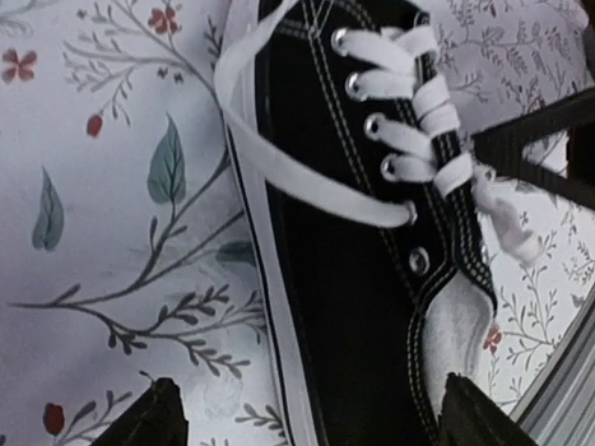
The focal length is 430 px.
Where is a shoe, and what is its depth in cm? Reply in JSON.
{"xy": [351, 165], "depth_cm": 14.8}
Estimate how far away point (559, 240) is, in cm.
27.9
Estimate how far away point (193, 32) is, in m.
0.160
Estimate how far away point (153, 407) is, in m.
0.076
